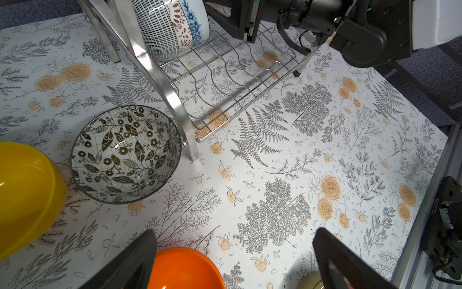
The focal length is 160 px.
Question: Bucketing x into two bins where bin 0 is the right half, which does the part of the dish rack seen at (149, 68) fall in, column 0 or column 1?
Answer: column 1

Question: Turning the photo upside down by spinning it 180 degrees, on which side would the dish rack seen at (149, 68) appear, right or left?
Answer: right

